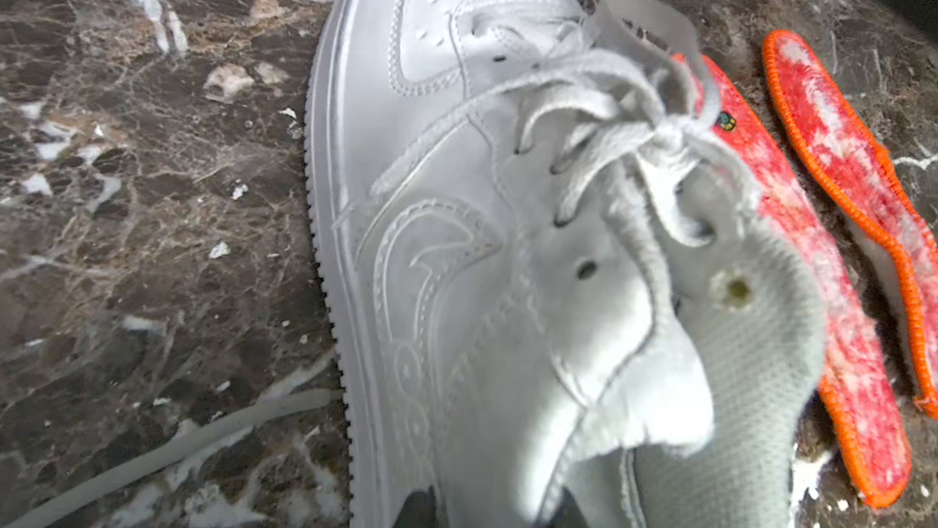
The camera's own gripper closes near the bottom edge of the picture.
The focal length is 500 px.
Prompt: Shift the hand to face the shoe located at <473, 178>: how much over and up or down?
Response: Left: 0.2 centimeters and up: 4.1 centimeters

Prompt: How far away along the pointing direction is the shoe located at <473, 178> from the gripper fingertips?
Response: 5.5 centimeters

